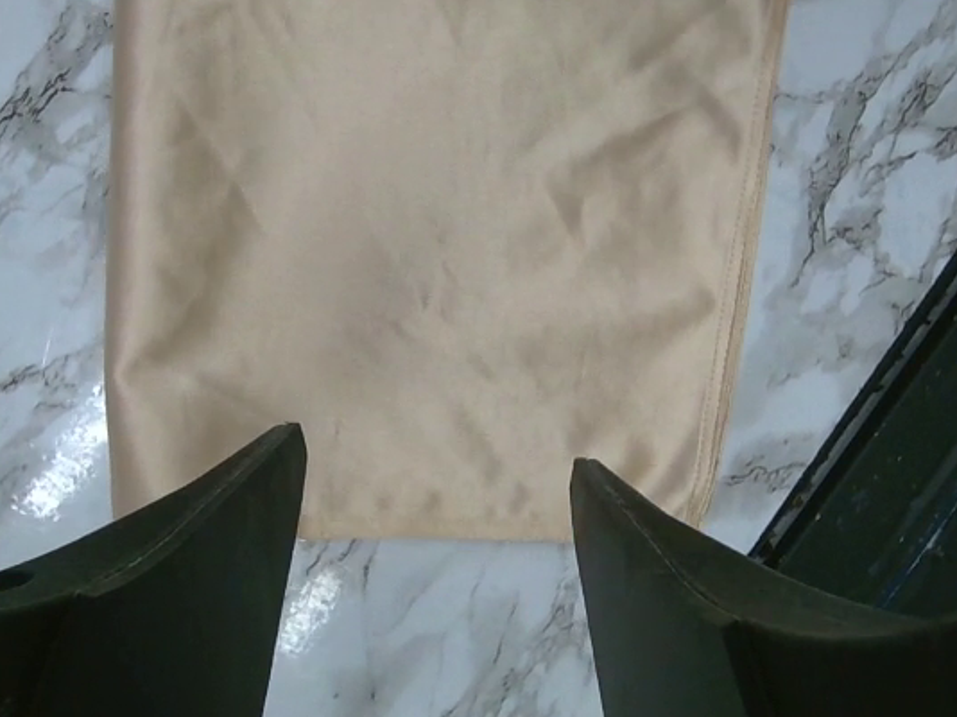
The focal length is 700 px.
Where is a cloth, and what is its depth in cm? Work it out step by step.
Position in the image: (439, 190)
Opposite edges: (110, 243), (753, 243)
Size in pixels = 753 - 110 = 643 px
Actual size ≈ 24.8 cm
Depth = focal length * actual size / size in pixels = 700 * 24.8 / 643 = 27.0 cm
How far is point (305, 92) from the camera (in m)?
0.245
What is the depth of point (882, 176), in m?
0.307
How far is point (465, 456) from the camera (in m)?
0.277
